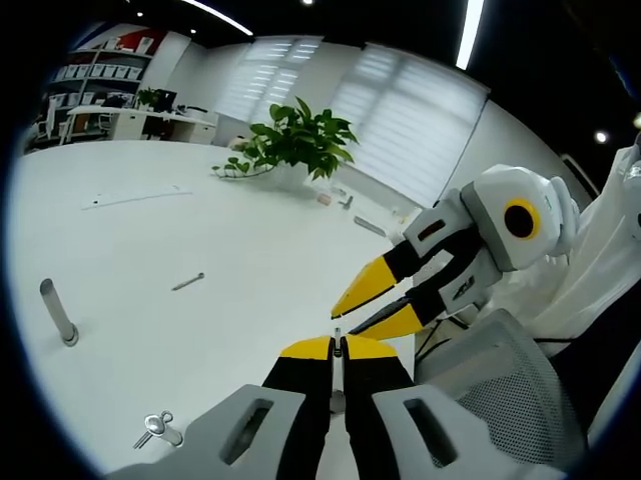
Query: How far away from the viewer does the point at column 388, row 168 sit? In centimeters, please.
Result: Looks like 214.1 centimeters.
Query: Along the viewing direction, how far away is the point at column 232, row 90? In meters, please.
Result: I'd say 2.623 meters.
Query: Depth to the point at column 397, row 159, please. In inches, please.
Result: Approximately 82.2 inches.
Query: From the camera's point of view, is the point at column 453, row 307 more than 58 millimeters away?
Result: Yes
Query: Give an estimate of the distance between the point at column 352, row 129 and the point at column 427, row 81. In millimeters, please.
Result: It's about 1142 millimeters.
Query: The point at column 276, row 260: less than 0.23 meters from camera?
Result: No
